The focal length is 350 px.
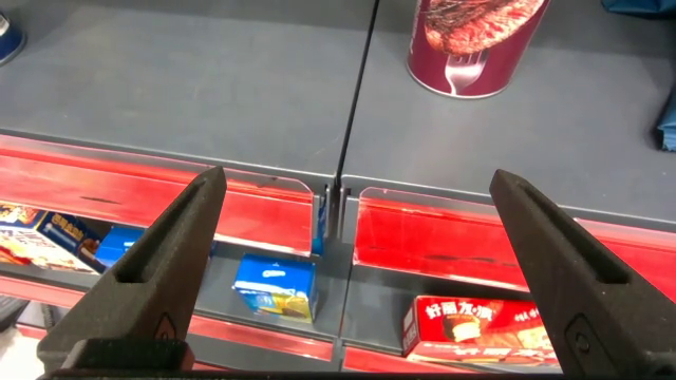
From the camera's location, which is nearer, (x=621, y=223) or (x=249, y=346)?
(x=621, y=223)

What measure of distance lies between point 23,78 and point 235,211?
185mm

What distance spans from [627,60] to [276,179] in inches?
10.10

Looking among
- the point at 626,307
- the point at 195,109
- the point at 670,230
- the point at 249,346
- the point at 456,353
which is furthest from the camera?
the point at 249,346

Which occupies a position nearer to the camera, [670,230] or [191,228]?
[191,228]

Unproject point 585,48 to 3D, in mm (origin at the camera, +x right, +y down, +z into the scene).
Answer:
(182, -103, 248)

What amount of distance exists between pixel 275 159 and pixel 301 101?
0.048m

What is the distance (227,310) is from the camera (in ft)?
1.830

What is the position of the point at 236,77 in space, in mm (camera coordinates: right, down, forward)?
(-68, -77, 236)

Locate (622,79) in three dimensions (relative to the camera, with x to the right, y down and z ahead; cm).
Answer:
(19.3, -7.4, 22.9)

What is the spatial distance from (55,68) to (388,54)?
9.31 inches

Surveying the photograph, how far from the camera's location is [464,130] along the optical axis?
0.681ft

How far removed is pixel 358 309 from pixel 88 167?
0.462 m

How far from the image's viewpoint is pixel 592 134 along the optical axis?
20.4 centimetres

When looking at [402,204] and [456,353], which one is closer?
[402,204]

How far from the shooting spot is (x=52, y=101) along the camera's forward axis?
225 mm

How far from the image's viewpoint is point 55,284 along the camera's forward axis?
1.925 feet

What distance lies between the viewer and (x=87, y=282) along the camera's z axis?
58.5 centimetres

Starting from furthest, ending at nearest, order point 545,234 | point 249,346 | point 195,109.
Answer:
point 249,346
point 195,109
point 545,234

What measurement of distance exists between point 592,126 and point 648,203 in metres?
0.055

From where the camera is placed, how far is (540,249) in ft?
0.308

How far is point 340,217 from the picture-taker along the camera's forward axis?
19.5cm

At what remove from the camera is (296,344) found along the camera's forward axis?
55.8 cm
